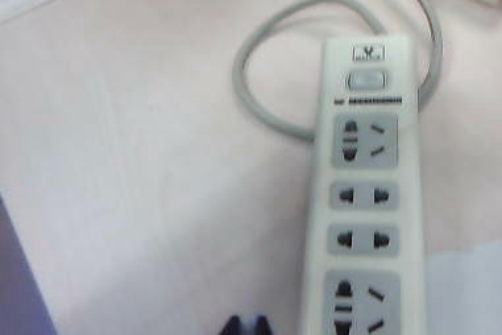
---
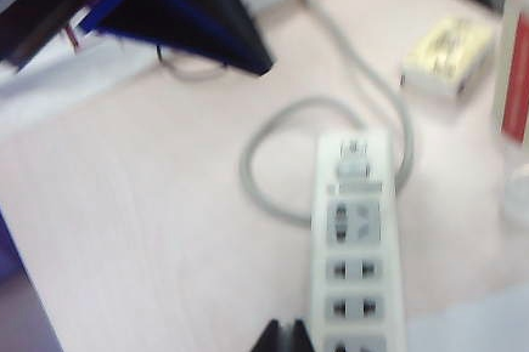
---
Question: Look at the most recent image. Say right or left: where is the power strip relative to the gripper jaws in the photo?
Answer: right

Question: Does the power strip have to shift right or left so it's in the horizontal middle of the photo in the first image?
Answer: left

